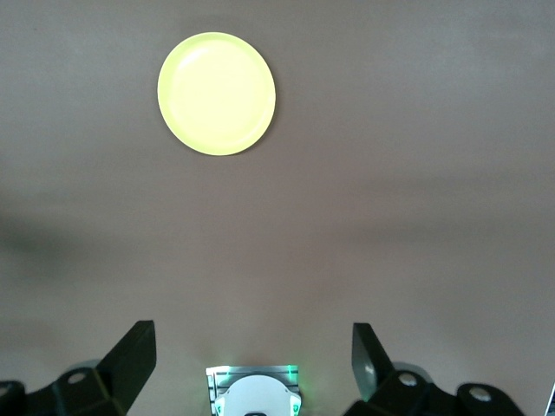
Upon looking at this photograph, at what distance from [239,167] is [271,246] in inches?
6.24

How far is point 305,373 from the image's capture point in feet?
2.366

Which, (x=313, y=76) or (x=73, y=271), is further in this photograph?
(x=73, y=271)

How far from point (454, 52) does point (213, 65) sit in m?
0.383

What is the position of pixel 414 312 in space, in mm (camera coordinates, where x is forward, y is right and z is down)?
(678, 273, 210)

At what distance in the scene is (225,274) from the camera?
645 millimetres

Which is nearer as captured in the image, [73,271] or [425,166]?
[425,166]

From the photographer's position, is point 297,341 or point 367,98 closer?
point 367,98

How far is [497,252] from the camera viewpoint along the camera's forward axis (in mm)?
640

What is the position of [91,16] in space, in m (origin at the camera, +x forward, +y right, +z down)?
(0.505, -0.286, -0.294)

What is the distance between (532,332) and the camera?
699mm

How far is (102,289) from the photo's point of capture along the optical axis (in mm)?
651

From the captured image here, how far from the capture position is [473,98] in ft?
1.808

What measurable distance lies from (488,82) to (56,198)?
30.09 inches

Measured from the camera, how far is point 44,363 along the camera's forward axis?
2.305ft

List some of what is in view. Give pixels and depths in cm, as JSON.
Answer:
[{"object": "yellow plate", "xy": [218, 93], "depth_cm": 54.0}]

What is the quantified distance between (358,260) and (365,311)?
11.7cm

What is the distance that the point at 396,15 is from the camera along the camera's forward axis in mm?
512
